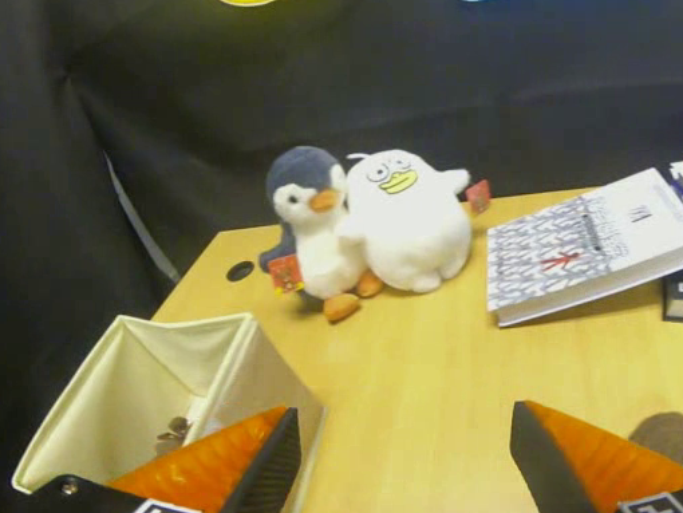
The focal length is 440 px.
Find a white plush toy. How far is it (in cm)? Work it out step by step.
Location: (407, 220)
Opposite edges: (348, 209), (470, 234)
Size in pixels = √((470 − 348)² + (234 − 209)²) = 125 px
Physical size ≈ 15.8 cm
Distance = focal length × physical size ÷ size in pixels = 440 × 15.8 ÷ 125 = 55.6 cm
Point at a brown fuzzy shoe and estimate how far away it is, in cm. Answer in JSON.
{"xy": [663, 434], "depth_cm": 26.0}
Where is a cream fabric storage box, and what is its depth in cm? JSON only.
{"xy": [198, 370], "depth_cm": 40.7}
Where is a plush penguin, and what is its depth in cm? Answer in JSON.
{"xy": [306, 176], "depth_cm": 50.5}
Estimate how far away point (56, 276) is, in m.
0.731
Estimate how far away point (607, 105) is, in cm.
56.7
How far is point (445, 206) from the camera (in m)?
0.543
